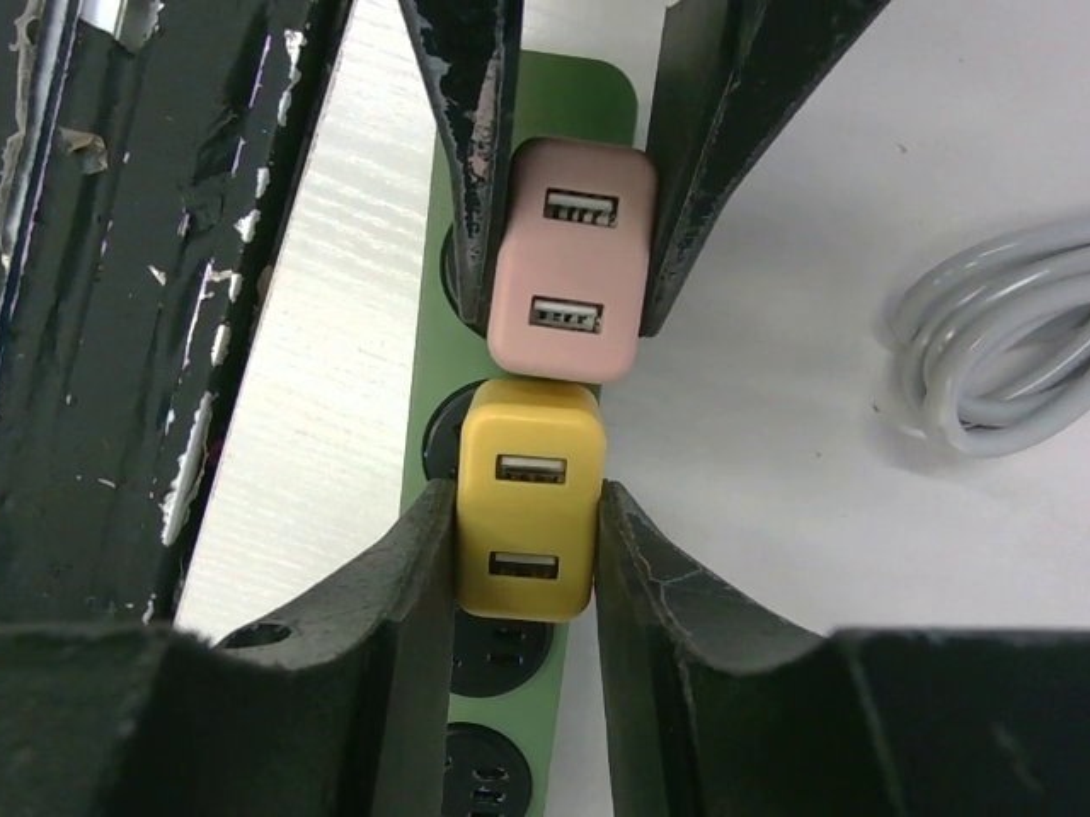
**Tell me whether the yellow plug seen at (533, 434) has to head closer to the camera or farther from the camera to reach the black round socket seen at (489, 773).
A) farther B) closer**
A) farther

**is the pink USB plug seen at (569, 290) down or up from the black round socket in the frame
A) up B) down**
A) up

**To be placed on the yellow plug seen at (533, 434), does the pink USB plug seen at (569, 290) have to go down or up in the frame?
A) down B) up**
A) down

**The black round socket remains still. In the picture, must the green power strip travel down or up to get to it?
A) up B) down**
B) down

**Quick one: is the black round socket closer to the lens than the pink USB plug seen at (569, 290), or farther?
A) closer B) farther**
B) farther

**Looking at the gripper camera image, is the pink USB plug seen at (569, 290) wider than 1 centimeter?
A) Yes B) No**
A) Yes

